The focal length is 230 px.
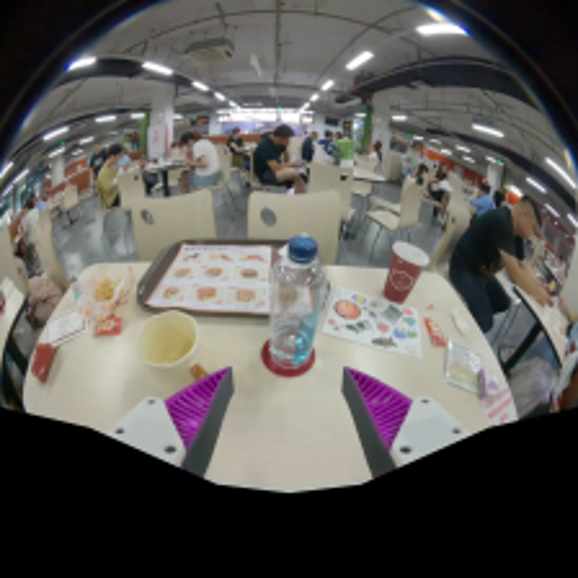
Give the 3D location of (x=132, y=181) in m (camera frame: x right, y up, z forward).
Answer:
(-1.505, 1.011, 1.564)

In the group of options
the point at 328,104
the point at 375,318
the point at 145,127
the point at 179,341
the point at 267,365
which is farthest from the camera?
the point at 328,104

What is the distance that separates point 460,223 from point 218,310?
1.483 meters

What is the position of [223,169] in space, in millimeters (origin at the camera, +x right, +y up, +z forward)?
(-852, 1505, 2484)

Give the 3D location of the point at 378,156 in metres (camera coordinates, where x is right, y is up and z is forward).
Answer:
(1.783, 2.680, 3.760)

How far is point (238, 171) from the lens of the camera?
3.526 metres

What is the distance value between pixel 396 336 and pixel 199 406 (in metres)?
0.409

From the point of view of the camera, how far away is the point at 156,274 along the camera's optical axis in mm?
477

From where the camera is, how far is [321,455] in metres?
0.235

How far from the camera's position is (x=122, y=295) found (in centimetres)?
40.5

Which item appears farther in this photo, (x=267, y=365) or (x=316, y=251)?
(x=267, y=365)

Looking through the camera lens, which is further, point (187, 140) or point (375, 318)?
point (187, 140)

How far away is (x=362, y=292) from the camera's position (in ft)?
1.682

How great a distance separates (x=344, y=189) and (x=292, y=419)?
1.640m

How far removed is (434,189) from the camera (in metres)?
3.264

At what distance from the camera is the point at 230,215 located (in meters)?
2.852

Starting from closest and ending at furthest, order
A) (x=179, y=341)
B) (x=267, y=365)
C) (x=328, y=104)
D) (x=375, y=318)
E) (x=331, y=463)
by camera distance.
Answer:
(x=331, y=463), (x=179, y=341), (x=267, y=365), (x=375, y=318), (x=328, y=104)

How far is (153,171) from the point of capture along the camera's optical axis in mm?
1870

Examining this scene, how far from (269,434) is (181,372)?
14.3 cm

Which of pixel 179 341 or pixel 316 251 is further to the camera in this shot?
pixel 179 341

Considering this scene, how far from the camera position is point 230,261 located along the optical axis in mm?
552

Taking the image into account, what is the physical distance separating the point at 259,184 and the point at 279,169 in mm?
398

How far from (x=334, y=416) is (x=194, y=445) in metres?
0.271
